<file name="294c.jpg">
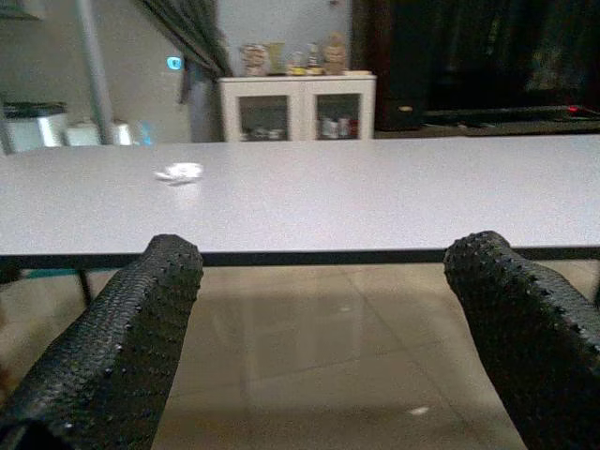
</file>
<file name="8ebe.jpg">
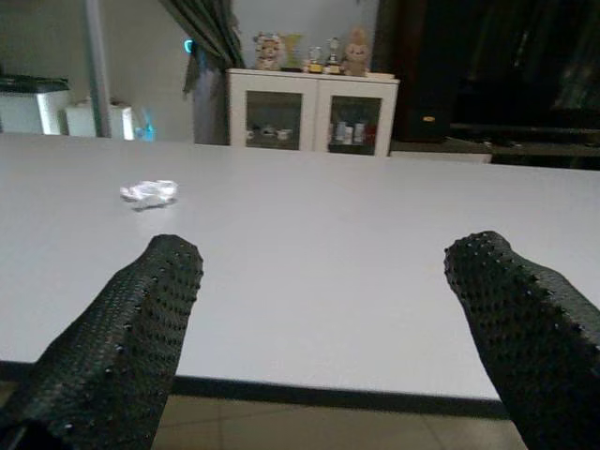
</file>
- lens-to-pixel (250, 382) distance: 22 cm
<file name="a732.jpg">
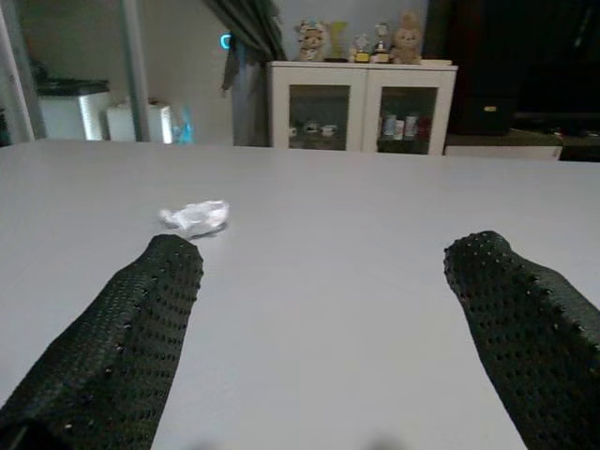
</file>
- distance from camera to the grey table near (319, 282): 29 cm
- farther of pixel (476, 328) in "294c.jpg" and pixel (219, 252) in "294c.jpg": pixel (219, 252) in "294c.jpg"
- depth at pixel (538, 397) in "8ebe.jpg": 7 cm
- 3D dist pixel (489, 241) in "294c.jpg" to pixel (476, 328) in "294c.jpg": 2 cm
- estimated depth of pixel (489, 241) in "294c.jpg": 9 cm
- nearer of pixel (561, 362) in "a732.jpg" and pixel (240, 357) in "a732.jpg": pixel (561, 362) in "a732.jpg"
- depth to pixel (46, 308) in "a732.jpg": 26 cm
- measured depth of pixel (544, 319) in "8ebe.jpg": 7 cm
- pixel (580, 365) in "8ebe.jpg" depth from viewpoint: 6 cm
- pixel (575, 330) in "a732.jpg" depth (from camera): 6 cm
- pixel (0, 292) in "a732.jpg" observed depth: 28 cm
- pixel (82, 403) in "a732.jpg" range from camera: 5 cm
